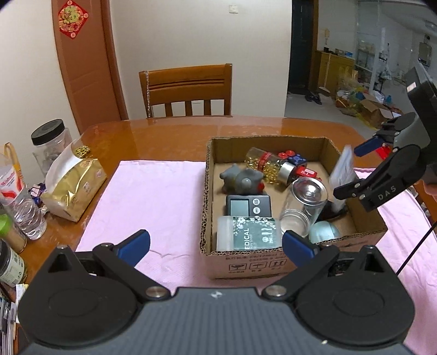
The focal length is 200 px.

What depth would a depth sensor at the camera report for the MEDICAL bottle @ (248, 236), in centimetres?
23.5
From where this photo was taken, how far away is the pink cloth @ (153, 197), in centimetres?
36.2
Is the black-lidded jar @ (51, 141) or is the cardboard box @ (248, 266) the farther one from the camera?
black-lidded jar
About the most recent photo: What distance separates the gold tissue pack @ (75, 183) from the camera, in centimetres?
31.8
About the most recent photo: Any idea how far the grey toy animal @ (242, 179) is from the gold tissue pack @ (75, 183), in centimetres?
30.5
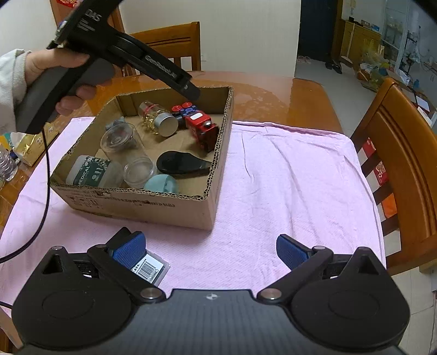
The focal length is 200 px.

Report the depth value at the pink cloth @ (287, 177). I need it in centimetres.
29.3
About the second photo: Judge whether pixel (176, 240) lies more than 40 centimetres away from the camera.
nope
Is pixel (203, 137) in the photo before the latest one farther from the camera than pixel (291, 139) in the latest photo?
yep
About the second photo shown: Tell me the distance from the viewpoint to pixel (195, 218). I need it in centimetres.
22.7
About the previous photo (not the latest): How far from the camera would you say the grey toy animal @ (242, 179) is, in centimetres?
30.4
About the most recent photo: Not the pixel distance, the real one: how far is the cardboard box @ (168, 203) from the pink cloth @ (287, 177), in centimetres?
18.2
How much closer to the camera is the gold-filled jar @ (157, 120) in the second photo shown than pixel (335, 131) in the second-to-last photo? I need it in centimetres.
23.7
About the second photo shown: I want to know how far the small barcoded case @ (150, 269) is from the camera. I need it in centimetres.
22.2
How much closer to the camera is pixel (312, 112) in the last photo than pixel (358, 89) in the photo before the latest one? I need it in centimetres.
220.1
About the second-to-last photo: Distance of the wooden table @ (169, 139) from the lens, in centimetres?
51.7
